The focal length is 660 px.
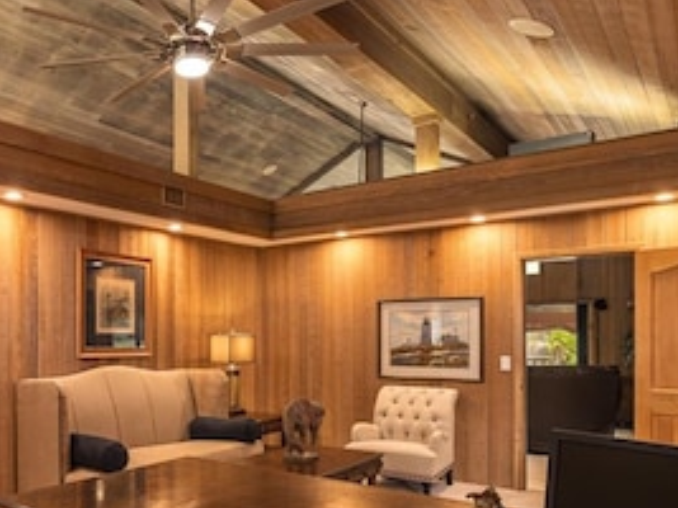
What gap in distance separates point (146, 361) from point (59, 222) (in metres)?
1.63

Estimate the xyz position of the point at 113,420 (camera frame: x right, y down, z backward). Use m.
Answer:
(-1.82, 1.34, -4.99)

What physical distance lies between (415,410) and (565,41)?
3301 millimetres

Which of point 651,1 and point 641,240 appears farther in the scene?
point 641,240

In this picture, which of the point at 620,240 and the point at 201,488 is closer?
the point at 201,488

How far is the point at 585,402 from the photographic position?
8.66 metres

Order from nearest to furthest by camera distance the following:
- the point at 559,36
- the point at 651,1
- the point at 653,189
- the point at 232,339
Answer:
the point at 651,1
the point at 559,36
the point at 653,189
the point at 232,339

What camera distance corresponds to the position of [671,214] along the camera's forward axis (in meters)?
6.18

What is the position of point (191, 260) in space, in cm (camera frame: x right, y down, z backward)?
(-157, 7, -686)

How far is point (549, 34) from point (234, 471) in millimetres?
3152

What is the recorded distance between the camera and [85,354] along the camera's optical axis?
212 inches

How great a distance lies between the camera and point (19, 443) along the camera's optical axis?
4583 millimetres

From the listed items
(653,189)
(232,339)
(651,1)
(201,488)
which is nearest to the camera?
(201,488)

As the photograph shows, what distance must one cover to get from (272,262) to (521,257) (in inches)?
102

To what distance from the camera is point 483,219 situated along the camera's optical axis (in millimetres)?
6596

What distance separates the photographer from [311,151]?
9002 mm

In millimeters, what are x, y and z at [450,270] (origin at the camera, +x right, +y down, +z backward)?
(964, 211, -6897)

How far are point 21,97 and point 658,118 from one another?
17.6 feet

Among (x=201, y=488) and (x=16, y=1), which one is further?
(x=16, y=1)

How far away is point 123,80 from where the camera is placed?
6.29m

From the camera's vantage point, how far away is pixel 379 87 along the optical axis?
5.36 meters

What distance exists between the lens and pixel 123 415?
5.11 meters

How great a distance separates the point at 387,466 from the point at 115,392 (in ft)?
8.01
